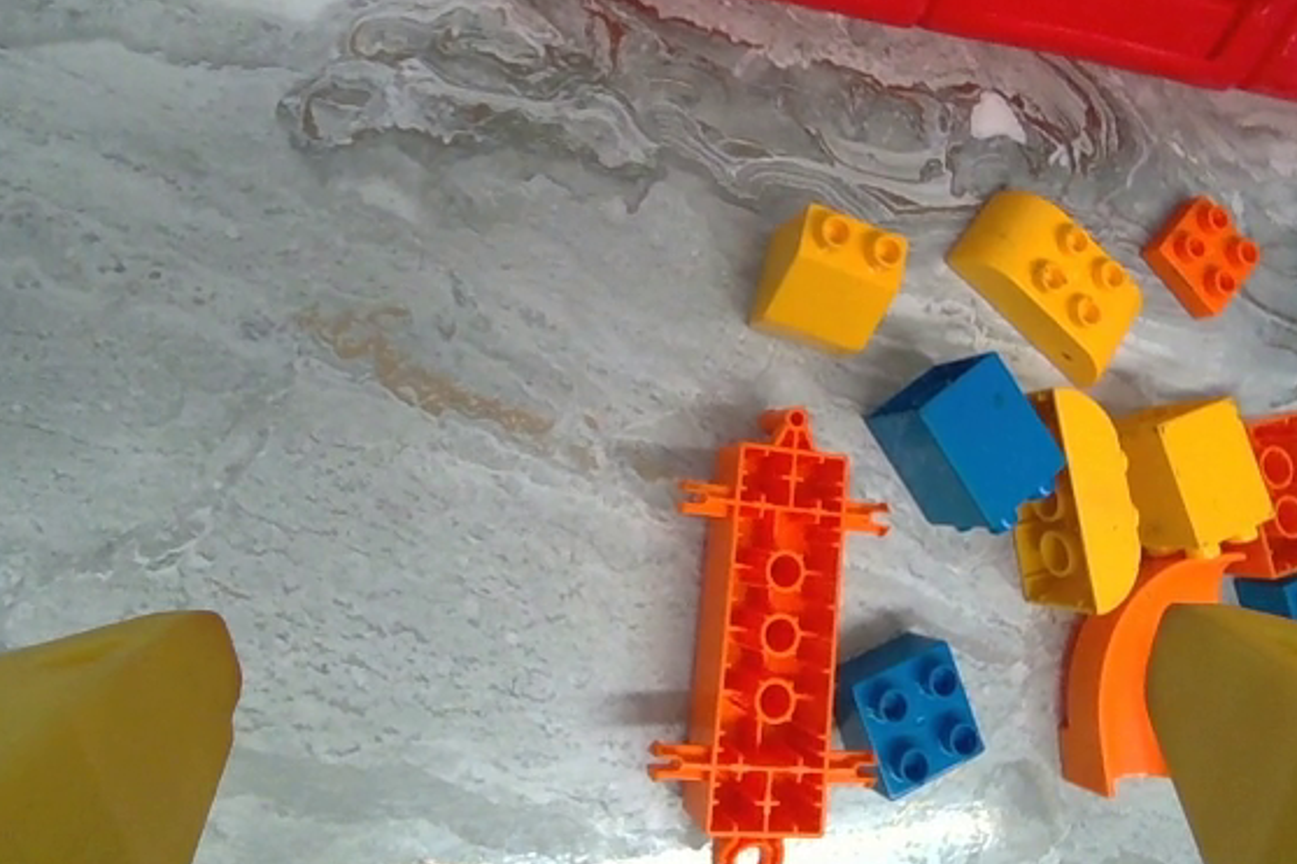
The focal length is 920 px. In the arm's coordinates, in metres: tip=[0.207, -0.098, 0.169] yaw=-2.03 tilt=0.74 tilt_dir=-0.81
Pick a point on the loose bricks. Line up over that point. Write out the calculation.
Loose bricks: pixel (955, 434)
Spot straight below the gripper: (511, 588)
Offset right in the image ~ 0.115 m
Offset up in the image ~ 0.040 m
Image right, in the arm's axes = (cos(yaw), sin(yaw)) = (cos(-2.03), sin(-2.03)) = (-0.443, -0.896)
Image up, in the arm's axes = (-sin(yaw), cos(yaw)) = (0.896, -0.443)
Move = offset right * image right + offset up * image up = 0.115 * (-0.443, -0.896) + 0.040 * (0.896, -0.443) = (-0.015, -0.121) m
New position = tip + move = (0.207, -0.098) + (-0.015, -0.121) = (0.192, -0.219) m
Distance to move = sqrt((-0.015)**2 + (-0.121)**2) = 0.122 m
Lined up before moving (within 0.02 m)? 0.122 >= 0.02, so no
